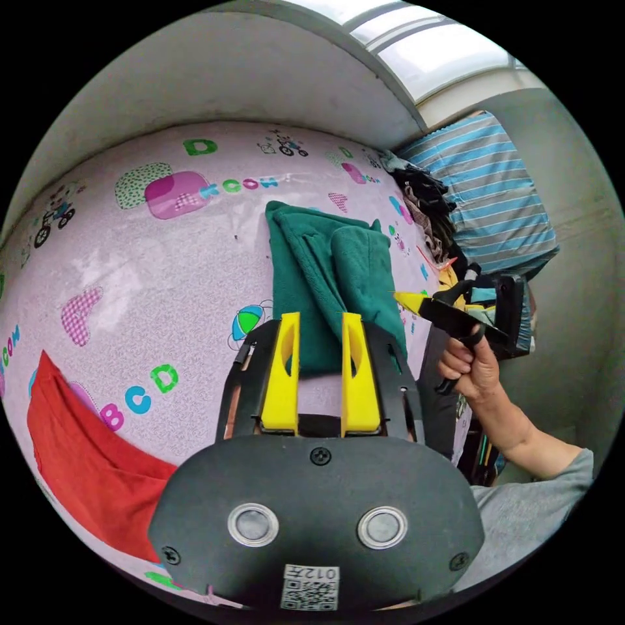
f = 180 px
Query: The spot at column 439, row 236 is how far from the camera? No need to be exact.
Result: Around 97 centimetres.
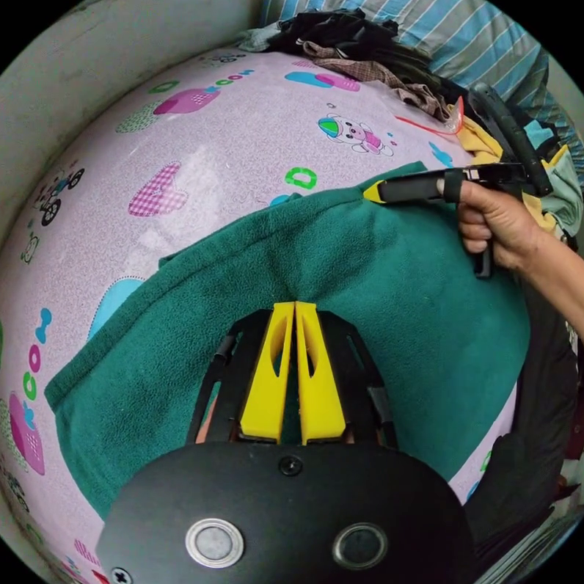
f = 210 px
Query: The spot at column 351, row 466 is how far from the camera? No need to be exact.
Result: Around 4 centimetres.
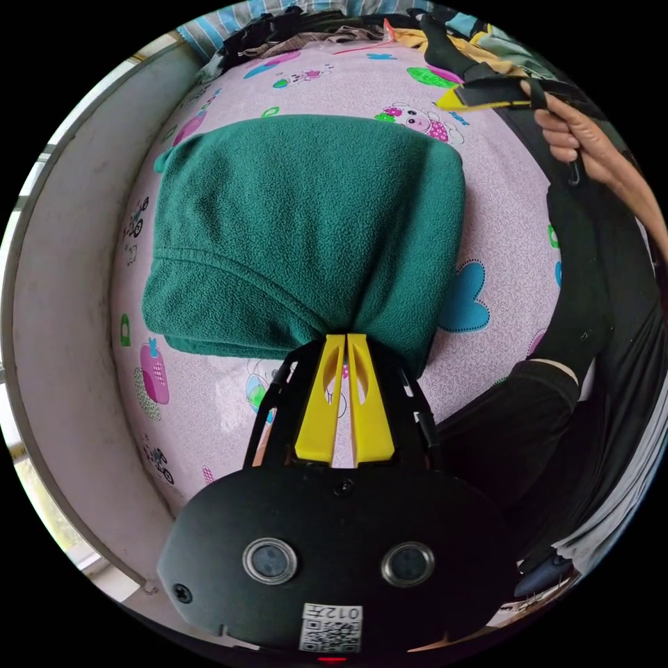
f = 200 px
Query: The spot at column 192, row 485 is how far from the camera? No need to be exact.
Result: Around 38 centimetres.
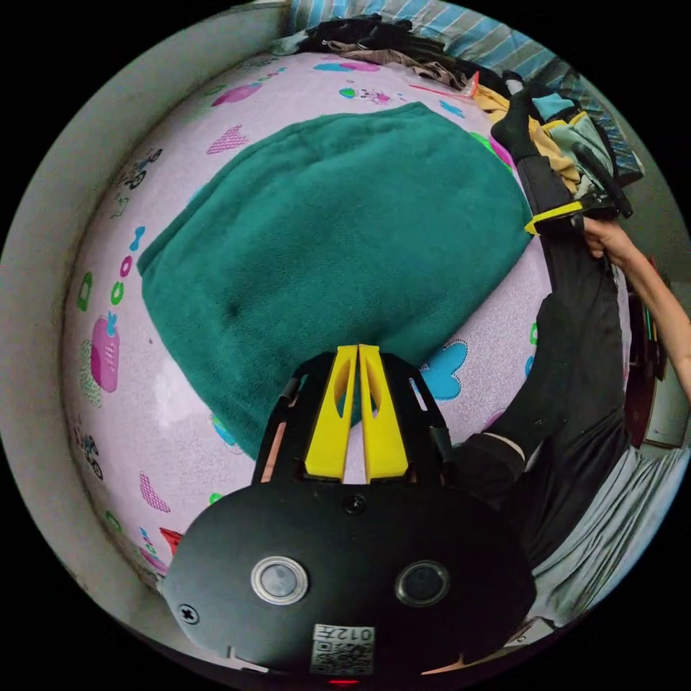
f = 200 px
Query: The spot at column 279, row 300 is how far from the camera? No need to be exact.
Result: Around 20 centimetres.
